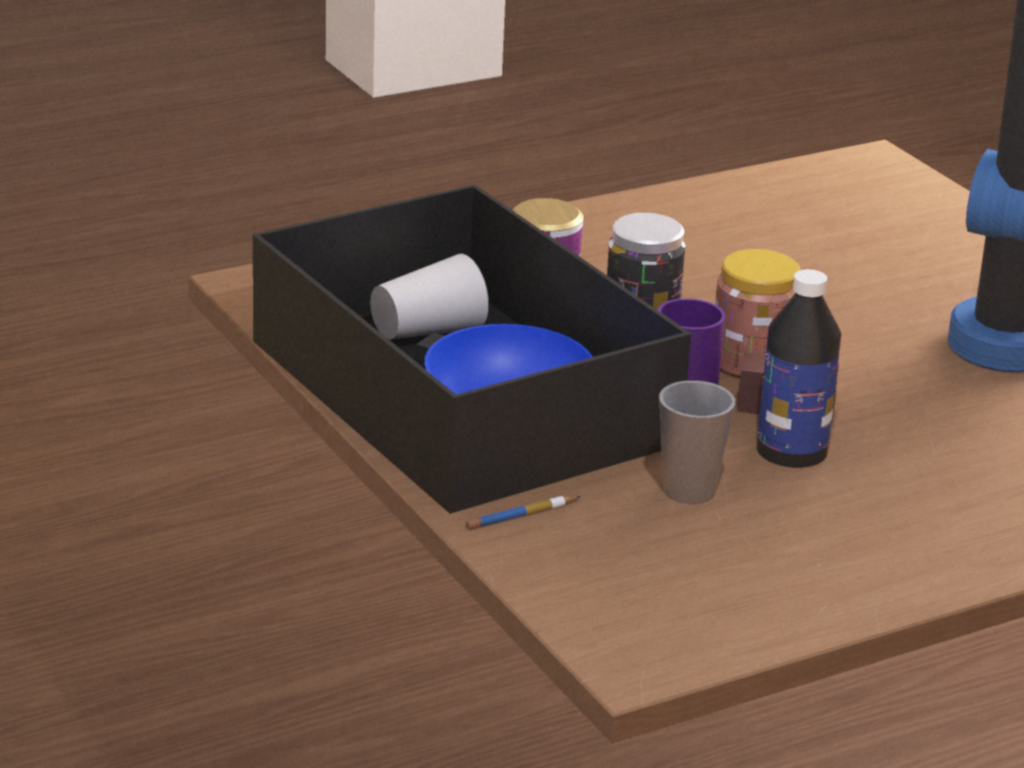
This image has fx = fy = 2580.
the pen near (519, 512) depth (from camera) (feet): 8
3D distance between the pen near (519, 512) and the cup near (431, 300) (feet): 1
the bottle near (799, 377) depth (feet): 8
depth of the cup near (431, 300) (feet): 8
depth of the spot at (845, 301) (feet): 9
